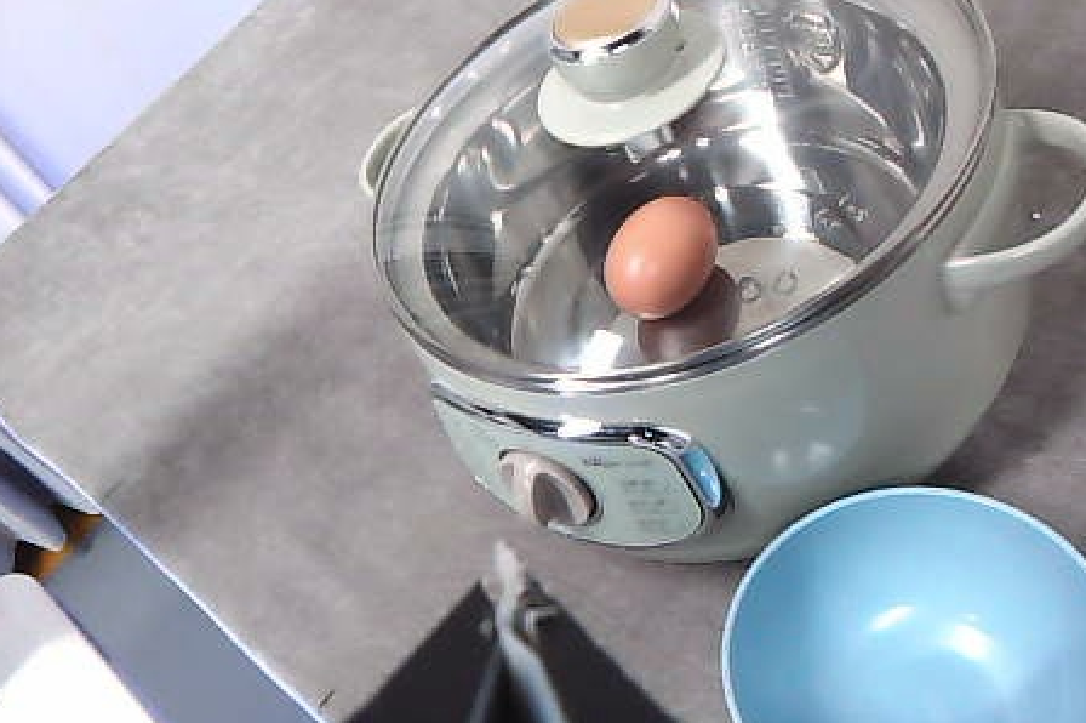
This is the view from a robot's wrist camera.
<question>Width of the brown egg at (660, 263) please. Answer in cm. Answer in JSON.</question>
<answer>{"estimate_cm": 4.3}</answer>
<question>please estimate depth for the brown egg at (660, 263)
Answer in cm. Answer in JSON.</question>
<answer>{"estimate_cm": 44.9}</answer>
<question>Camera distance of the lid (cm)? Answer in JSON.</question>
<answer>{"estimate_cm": 45.4}</answer>
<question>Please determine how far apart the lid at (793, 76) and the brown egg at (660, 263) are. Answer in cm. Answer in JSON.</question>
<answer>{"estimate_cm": 9.6}</answer>
